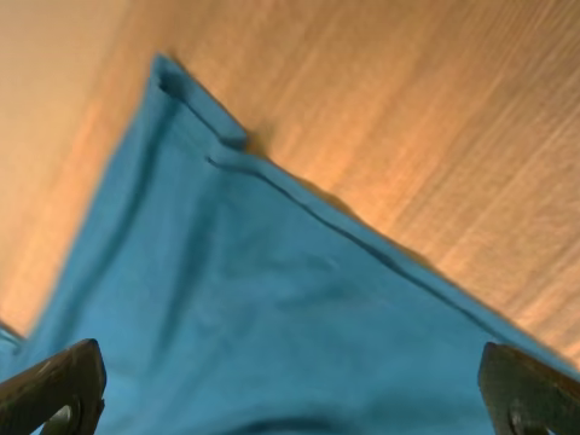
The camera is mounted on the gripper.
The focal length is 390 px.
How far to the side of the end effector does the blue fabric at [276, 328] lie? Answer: Left: 1.9 centimetres.
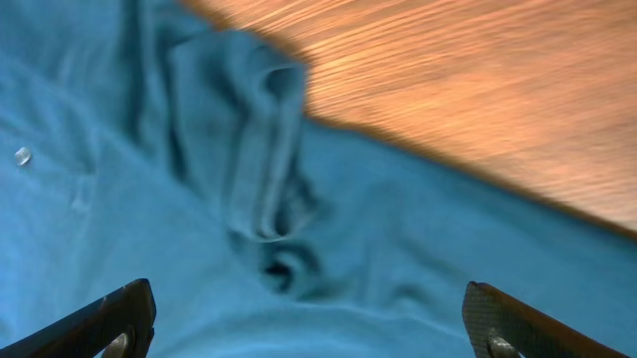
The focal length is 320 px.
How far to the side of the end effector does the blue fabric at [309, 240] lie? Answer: Left: 0.5 centimetres.
